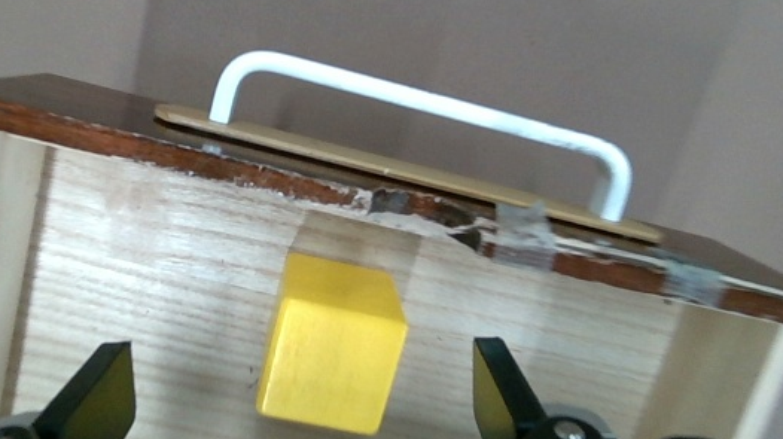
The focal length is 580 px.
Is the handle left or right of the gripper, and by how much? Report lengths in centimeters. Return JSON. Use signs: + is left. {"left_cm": -12}
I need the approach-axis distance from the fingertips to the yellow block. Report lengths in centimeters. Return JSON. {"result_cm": 5}
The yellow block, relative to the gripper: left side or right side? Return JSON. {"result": "right"}
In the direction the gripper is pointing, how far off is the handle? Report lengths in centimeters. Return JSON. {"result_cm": 6}
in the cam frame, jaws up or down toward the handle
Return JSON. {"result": "up"}
